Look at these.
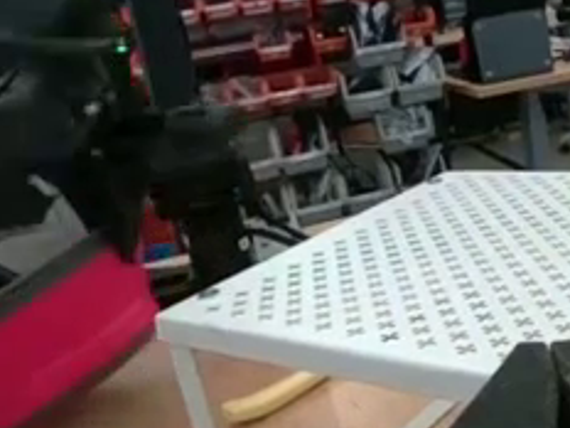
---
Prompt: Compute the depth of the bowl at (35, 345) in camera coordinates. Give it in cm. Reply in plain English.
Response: The z-distance from the camera to the bowl at (35, 345) is 55.5 centimeters.

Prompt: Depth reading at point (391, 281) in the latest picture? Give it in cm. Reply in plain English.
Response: Relative to the camera, point (391, 281) in the latest picture sits at a depth of 32.7 centimeters.

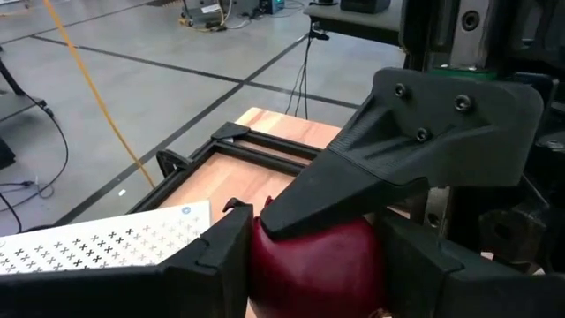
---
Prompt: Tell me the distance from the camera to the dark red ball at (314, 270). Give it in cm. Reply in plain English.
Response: The distance from the camera to the dark red ball at (314, 270) is 7.6 centimeters.

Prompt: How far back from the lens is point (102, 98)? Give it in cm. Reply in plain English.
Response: The scene depth at point (102, 98) is 255.2 centimeters.

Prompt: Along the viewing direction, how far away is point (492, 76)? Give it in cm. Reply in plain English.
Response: The estimated depth of point (492, 76) from the camera is 9.2 centimeters.

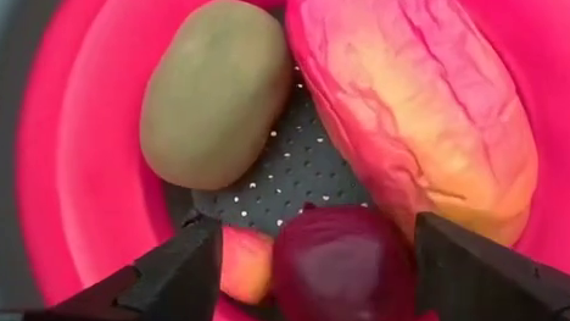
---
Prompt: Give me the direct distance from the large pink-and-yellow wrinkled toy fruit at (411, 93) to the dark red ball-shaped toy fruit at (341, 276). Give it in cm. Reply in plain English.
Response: The direct distance between the large pink-and-yellow wrinkled toy fruit at (411, 93) and the dark red ball-shaped toy fruit at (341, 276) works out to 5.5 centimeters.

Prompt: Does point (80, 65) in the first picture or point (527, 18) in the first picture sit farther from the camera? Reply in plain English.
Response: Comparing point (527, 18) in the first picture and point (80, 65) in the first picture, the more distant object is point (527, 18) in the first picture.

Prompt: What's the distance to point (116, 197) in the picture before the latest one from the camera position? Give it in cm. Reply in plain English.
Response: The camera sees point (116, 197) in the picture before the latest one at a depth of 163.6 centimeters.

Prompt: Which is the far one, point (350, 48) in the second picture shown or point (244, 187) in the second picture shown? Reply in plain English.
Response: Of point (350, 48) in the second picture shown and point (244, 187) in the second picture shown, the more distant from the viewpoint is point (350, 48) in the second picture shown.

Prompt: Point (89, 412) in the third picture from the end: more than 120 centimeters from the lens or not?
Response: no

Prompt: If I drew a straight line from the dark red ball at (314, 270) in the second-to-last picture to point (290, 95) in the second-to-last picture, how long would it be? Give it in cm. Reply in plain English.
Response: Measured in 3D, the distance from the dark red ball at (314, 270) in the second-to-last picture to point (290, 95) in the second-to-last picture is 247.9 centimeters.

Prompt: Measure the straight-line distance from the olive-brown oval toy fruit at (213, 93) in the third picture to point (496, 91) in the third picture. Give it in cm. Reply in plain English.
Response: The actual distance between the olive-brown oval toy fruit at (213, 93) in the third picture and point (496, 91) in the third picture is close to 8.5 centimeters.

